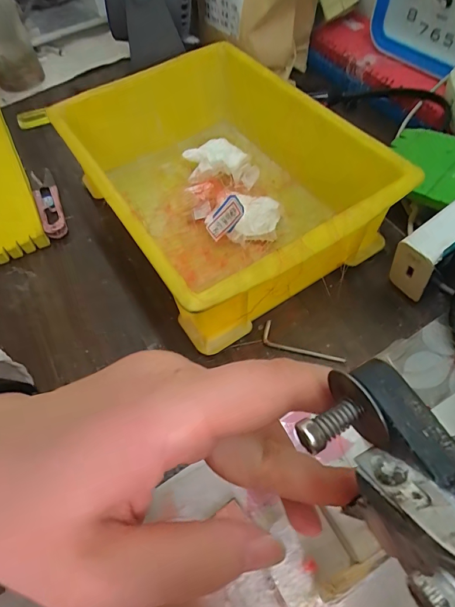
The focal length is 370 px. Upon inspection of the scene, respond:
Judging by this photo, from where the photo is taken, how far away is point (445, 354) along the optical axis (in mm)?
249

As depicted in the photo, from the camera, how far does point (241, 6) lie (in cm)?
36.5

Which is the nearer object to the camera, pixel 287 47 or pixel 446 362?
pixel 446 362

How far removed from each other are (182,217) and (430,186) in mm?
196

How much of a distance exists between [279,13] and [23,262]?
0.339m

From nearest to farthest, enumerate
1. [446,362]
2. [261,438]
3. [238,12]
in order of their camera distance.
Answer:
[261,438] < [446,362] < [238,12]

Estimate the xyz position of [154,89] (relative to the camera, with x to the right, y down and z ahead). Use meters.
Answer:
(-0.062, -0.183, 0.316)

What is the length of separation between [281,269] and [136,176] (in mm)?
223

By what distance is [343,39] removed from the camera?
1.383 ft

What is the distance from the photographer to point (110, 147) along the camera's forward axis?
0.348 metres

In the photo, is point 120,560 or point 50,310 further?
point 50,310

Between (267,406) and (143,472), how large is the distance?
0.041 m

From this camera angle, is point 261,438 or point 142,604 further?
point 261,438

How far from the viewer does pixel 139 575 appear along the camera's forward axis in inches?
4.14

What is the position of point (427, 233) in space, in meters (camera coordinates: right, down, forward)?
(0.129, -0.045, 0.239)

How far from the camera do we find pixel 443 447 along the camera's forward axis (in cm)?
9.4

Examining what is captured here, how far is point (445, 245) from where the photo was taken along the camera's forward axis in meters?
0.232

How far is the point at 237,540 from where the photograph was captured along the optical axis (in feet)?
0.378

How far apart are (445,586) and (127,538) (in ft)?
0.268

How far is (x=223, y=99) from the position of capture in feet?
1.243

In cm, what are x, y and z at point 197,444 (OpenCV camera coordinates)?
(-0.9, 4.2, 11.1)

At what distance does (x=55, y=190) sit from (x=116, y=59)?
0.219 m

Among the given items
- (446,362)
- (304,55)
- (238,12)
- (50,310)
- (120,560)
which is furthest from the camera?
(304,55)
